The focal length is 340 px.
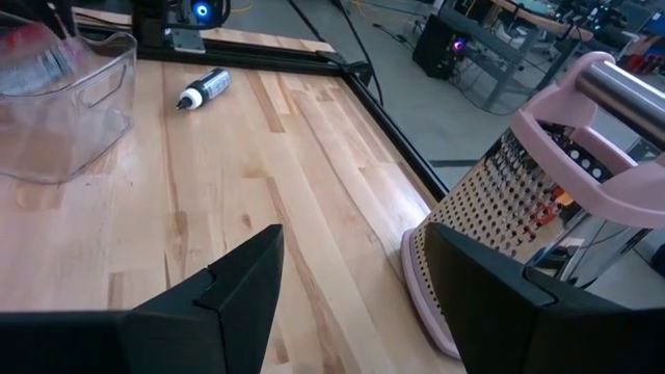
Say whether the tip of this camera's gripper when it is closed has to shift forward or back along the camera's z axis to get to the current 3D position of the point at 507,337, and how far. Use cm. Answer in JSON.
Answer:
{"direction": "back", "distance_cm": 4.2}

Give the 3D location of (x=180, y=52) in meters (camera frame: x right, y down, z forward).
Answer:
(-0.254, -0.223, 0.569)

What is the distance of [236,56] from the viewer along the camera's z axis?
2.035 feet

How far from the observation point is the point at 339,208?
1.400 feet

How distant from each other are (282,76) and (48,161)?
415 millimetres

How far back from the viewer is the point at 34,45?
346 millimetres

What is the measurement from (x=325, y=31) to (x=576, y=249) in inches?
146.71

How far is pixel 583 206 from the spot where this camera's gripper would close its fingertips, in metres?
0.178

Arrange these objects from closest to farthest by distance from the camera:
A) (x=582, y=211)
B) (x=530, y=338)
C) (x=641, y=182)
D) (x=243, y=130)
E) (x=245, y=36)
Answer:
(x=530, y=338) < (x=641, y=182) < (x=582, y=211) < (x=243, y=130) < (x=245, y=36)

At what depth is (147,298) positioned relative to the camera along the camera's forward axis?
282mm

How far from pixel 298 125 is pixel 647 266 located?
2578 mm

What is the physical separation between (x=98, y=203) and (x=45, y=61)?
0.520ft

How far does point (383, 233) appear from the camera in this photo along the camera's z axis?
0.416 meters

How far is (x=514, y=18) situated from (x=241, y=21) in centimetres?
248.1

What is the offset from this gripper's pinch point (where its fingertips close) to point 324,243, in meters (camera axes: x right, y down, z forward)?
(-0.017, 0.048, 0.270)

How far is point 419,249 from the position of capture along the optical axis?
1.173 feet

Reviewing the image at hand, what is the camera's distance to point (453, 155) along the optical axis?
242.0 cm

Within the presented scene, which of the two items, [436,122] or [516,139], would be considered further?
[436,122]

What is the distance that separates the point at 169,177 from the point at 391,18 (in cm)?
479.1

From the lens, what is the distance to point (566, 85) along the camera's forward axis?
0.826 feet

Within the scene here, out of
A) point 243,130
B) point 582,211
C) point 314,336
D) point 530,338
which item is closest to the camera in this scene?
point 530,338

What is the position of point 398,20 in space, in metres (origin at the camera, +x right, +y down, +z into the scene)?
(0.908, -2.190, 4.496)

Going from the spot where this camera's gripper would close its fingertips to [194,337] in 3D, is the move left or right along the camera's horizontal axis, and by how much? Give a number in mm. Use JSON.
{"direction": "left", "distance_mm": 30}

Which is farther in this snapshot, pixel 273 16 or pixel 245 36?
pixel 273 16

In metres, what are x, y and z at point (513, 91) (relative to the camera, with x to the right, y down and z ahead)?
(1.837, -0.926, 3.367)

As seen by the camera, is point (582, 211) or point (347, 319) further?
point (347, 319)

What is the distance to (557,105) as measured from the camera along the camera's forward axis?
0.855 feet
